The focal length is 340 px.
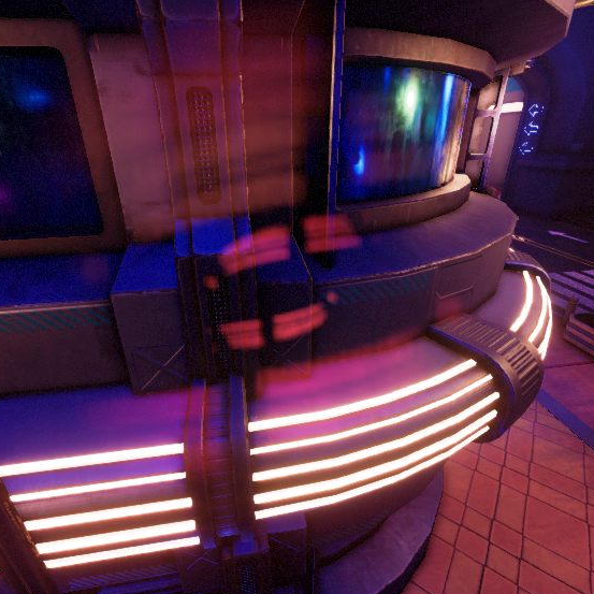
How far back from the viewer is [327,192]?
222 centimetres

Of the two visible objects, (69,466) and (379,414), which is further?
(379,414)

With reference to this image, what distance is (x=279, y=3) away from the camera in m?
1.73

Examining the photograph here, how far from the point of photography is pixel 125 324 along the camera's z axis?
2.03 metres

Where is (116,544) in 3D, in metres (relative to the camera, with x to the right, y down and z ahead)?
(-0.96, 1.31, 1.80)

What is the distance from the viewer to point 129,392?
228cm

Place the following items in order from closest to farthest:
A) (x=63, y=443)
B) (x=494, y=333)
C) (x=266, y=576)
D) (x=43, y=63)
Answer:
(x=63, y=443) < (x=43, y=63) < (x=494, y=333) < (x=266, y=576)

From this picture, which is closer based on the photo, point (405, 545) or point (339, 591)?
point (339, 591)

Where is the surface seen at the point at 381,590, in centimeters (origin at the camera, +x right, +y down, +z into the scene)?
(113, 395, 477)

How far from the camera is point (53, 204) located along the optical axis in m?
2.42

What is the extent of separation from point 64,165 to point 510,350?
3510 mm

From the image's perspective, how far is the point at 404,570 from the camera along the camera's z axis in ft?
16.4

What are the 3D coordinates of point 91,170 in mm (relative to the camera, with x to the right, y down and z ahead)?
(-1380, -851, 2222)

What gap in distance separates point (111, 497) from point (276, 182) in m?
2.09

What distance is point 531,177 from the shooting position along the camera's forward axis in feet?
94.0

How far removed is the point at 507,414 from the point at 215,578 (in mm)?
3037

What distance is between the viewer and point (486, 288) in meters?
3.41

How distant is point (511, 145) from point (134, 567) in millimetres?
38658

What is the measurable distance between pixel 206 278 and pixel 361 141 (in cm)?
184

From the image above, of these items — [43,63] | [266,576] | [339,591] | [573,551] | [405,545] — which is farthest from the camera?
[573,551]

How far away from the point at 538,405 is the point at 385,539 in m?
6.02

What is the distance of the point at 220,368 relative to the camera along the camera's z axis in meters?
2.14

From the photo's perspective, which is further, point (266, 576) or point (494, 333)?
point (266, 576)
